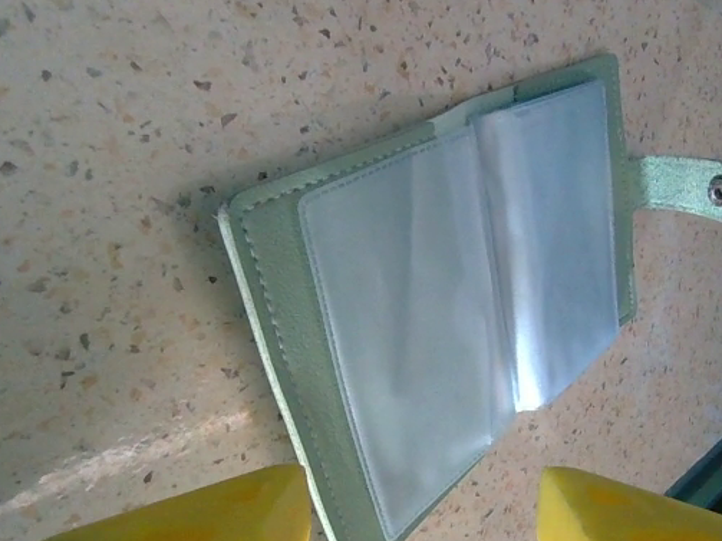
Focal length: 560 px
Would you need to slide right to line up with the pale green card holder at pixel (x=260, y=224)? True or false?
false
How much reach is still needed along the approach axis to get level with the pale green card holder at pixel (x=260, y=224) (cm)?
That'd be 3.5 cm.
you need to point at the pale green card holder at pixel (x=260, y=224) - up or down in your camera picture?
Shift up, then it points at the pale green card holder at pixel (x=260, y=224).
